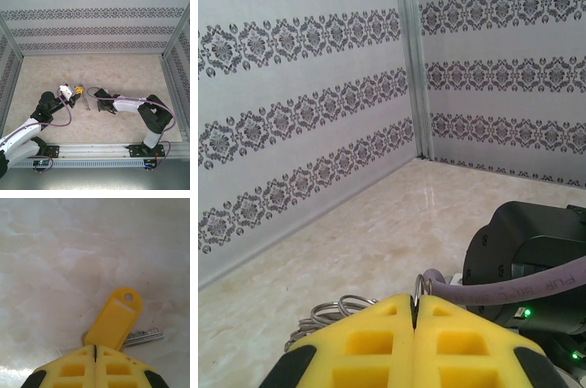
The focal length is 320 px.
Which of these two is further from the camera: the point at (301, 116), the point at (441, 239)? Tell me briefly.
Probably the point at (301, 116).
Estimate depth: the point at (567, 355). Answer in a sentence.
The camera is 201 mm from the point at (567, 355).
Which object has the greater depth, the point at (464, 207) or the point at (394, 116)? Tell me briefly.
The point at (394, 116), I'd say.
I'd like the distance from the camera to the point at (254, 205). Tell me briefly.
Close to 613 mm.
